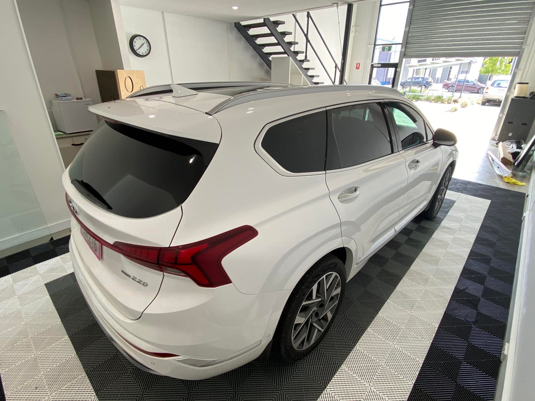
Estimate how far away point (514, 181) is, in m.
4.32
